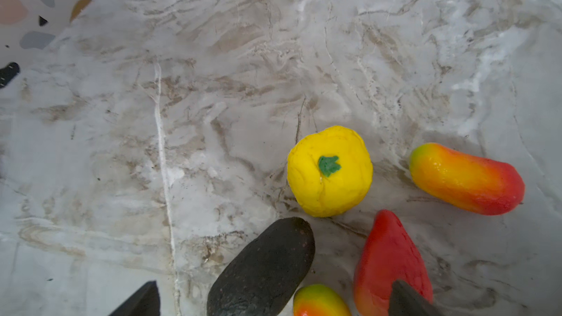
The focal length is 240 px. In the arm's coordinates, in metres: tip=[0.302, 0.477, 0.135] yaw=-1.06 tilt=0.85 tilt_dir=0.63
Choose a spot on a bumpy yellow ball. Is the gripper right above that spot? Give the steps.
Bumpy yellow ball: pixel (329, 171)
Going straight down, the gripper lands at: (287, 277)
Error right in the picture ≈ 0.032 m
Error up in the picture ≈ 0.063 m
Picture right, in the arm's axes = (cos(yaw), sin(yaw)) = (cos(-1.06), sin(-1.06)) = (0.489, -0.872)
Picture up, in the arm's axes = (-sin(yaw), cos(yaw)) = (0.872, 0.489)
Move = error right * picture right + error up * picture up = 0.032 * (0.489, -0.872) + 0.063 * (0.872, 0.489) = (0.071, 0.003) m
New position = tip + move = (0.302, 0.477) + (0.071, 0.003) = (0.373, 0.480) m
Length of the move = sqrt(0.071^2 + 0.003^2) = 0.071 m
Lined up (within 0.02 m)? 0.071 >= 0.02, so no
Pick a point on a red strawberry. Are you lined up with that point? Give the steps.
Red strawberry: pixel (390, 266)
Going straight down, the gripper lands at: (287, 277)
Error right in the picture ≈ 0.068 m
Error up in the picture ≈ 0.007 m
Picture right, in the arm's axes = (cos(yaw), sin(yaw)) = (cos(-1.06), sin(-1.06)) = (0.489, -0.872)
Picture up, in the arm's axes = (-sin(yaw), cos(yaw)) = (0.872, 0.489)
Move = error right * picture right + error up * picture up = 0.068 * (0.489, -0.872) + 0.007 * (0.872, 0.489) = (0.039, -0.056) m
New position = tip + move = (0.302, 0.477) + (0.039, -0.056) = (0.341, 0.421) m
Length of the move = sqrt(0.039^2 + (-0.056)^2) = 0.068 m
Lined up (within 0.02 m)? 0.068 >= 0.02, so no
